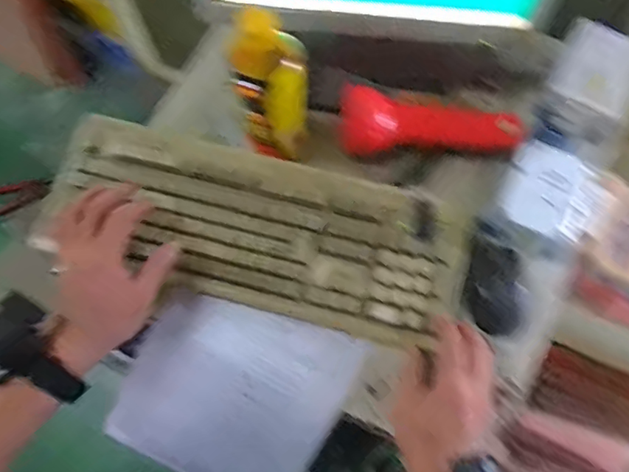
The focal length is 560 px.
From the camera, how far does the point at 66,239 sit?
55.6 centimetres

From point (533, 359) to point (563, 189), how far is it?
0.614ft

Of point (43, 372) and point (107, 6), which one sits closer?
point (43, 372)

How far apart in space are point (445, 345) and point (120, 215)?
34.2 cm

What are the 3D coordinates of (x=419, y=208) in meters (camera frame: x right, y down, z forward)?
(0.115, -0.030, 0.607)

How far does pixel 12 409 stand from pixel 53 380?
0.04 metres

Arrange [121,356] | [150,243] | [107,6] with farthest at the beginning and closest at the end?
[107,6], [121,356], [150,243]

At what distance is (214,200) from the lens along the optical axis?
0.63m

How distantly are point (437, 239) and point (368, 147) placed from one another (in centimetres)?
13.2

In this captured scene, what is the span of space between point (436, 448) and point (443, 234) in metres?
0.23

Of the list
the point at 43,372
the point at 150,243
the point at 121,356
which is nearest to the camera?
the point at 43,372

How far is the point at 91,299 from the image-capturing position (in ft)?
1.80

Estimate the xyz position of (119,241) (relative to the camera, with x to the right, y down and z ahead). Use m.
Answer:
(-0.193, 0.005, 0.563)

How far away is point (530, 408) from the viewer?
2.981ft

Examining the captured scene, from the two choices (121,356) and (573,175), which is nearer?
(573,175)

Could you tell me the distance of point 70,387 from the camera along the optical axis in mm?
539

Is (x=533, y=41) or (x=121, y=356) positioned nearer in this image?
(x=533, y=41)

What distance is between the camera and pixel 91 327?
1.779 ft

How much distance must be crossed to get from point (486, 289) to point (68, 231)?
43.1 cm

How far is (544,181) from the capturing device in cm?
59.9

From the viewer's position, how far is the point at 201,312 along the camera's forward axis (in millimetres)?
615

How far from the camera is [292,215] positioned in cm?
61.7

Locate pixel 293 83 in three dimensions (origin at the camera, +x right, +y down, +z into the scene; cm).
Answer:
(-2.1, -15.3, 55.9)
